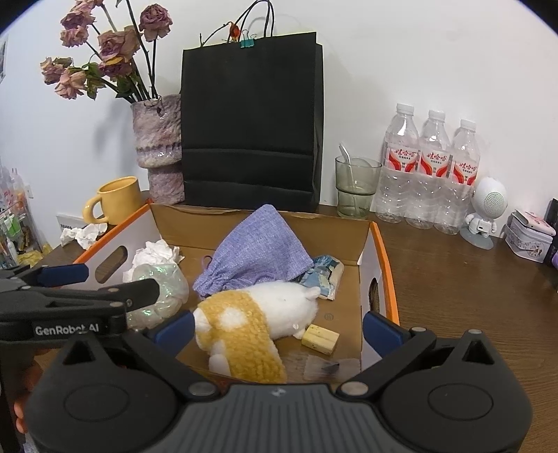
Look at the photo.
Which of the small yellow eraser block at 320,339 and the blue-printed packet at 326,275 is at the front, depth-wise? -> the small yellow eraser block
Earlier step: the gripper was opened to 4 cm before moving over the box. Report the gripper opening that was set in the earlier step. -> The gripper was opened to 4 cm.
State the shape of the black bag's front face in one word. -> Rectangular
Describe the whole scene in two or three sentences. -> An open box on a dark wooden table holds a yellow and white plush item, a folded grey-purple cloth, a small packet and a few other things. Behind it stand a black bag, a vase of dried-looking flowers, a yellow mug, a glass and three clear bottles with red and white labels. Black gripper parts are visible in the foreground.
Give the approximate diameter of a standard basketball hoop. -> About 46 cm (18 inches)
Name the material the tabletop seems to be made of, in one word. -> Wood
How long would a straight line from the blue-printed packet at 326,275 to the wooden table at 471,296 be? A rough figure will do. Write numbers in words. -> two hundred nineteen millimetres
